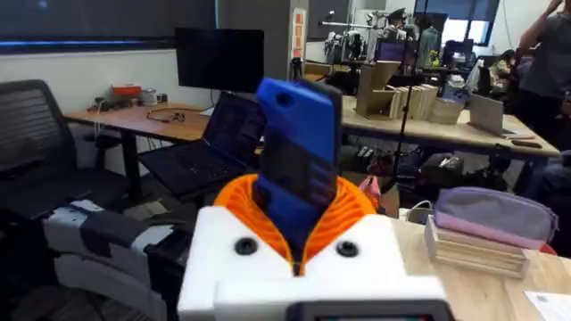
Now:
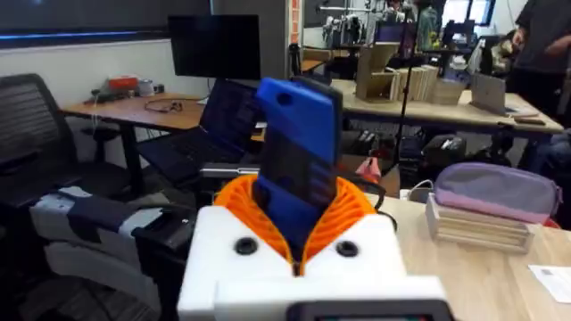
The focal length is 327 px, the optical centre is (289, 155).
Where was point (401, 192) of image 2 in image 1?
[400, 210]
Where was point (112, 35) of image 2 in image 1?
[118, 44]
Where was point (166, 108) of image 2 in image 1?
[168, 118]
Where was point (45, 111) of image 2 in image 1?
[48, 117]
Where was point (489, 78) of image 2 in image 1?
[487, 100]
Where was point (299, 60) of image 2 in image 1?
[301, 74]
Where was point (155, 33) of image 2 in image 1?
[161, 43]
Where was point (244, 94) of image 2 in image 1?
[249, 110]
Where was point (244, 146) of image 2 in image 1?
[246, 160]
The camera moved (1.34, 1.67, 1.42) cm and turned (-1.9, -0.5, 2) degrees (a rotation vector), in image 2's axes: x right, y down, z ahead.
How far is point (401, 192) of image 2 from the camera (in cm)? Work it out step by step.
Same point in image 1: (400, 210)
Lens distortion: small
Corrected for the turn = (400, 210) rotated by (1.9, 0.5, -2) degrees = (404, 195)
Disparity in x = 404 − 401 = 3 px, too small to triangulate
Depth ≈ 100.6 cm
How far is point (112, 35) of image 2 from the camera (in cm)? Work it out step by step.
Same point in image 1: (118, 44)
Lens distortion: small
Corrected for the turn = (118, 44) rotated by (1.9, 0.5, -2) degrees = (116, 38)
Disparity in x = 116 − 112 = 4 px, too small to triangulate
Depth ≈ 194.9 cm
